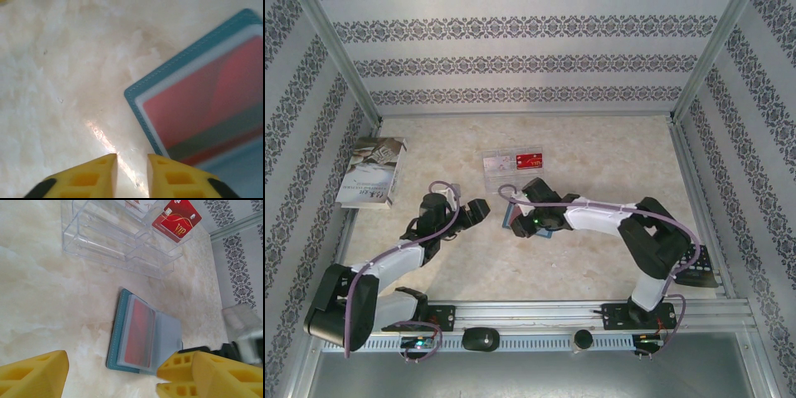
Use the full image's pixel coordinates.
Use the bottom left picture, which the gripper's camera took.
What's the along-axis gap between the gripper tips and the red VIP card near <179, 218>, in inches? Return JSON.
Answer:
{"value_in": 8.1}
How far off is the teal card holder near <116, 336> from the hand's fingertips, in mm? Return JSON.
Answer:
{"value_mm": 105}
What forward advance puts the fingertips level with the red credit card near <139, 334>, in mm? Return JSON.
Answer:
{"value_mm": 113}
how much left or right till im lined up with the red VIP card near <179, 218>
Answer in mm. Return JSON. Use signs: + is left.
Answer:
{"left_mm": -74}
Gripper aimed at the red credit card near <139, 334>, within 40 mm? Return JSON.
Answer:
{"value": false}
